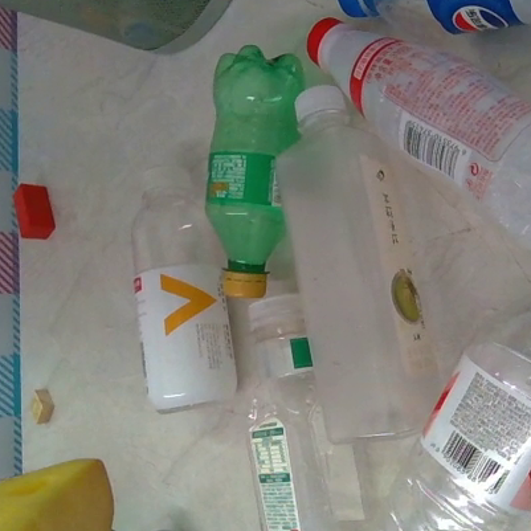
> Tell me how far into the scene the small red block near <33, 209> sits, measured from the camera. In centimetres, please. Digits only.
60.9
